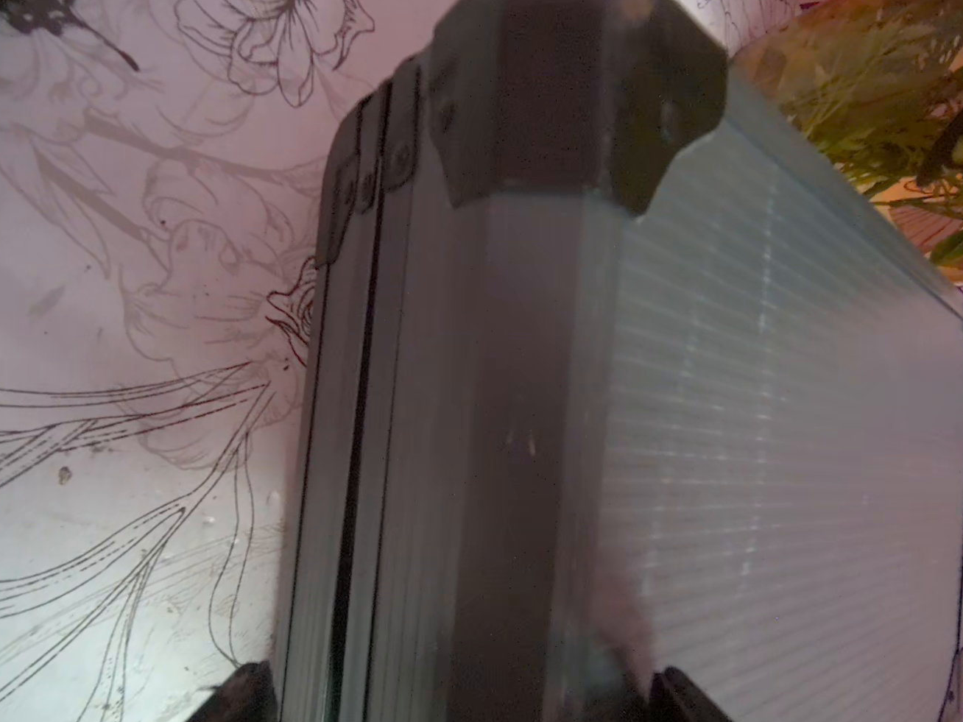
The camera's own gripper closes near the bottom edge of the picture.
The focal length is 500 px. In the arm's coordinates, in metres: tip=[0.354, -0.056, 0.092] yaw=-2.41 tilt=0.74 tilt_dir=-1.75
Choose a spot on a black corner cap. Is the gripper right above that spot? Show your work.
Black corner cap: at (575, 81)
Where the gripper would land: (314, 568)
Offset right in the image ≈ 0.008 m
Offset up in the image ≈ 0.102 m
Image right, in the arm's axes = (cos(yaw), sin(yaw)) = (cos(-2.41), sin(-2.41)) = (-0.744, -0.668)
Image up, in the arm's axes = (-sin(yaw), cos(yaw)) = (0.668, -0.744)
Move = offset right × image right + offset up × image up = 0.008 × (-0.744, -0.668) + 0.102 × (0.668, -0.744) = (0.062, -0.081) m
New position = tip + move = (0.354, -0.056) + (0.062, -0.081) = (0.416, -0.137) m
Length of the move = √(0.062² + (-0.081)²) = 0.102 m
Lined up (within 0.02 m)? 0.102 ≥ 0.02, so no
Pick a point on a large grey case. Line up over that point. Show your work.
Large grey case: at (639, 412)
Where the gripper would land: (314, 568)
Offset right in the image ≈ 0.026 m
Offset up in the image ≈ 0.051 m
Image right, in the arm's axes = (cos(yaw), sin(yaw)) = (cos(-2.41), sin(-2.41)) = (-0.744, -0.668)
Image up, in the arm's axes = (-sin(yaw), cos(yaw)) = (0.668, -0.744)
Move = offset right × image right + offset up × image up = 0.026 × (-0.744, -0.668) + 0.051 × (0.668, -0.744) = (0.015, -0.055) m
New position = tip + move = (0.354, -0.056) + (0.015, -0.055) = (0.369, -0.111) m
Length of the move = √(0.015² + (-0.055)²) = 0.057 m
Lined up already (within 0.02 m)? 0.057 ≥ 0.02, so no
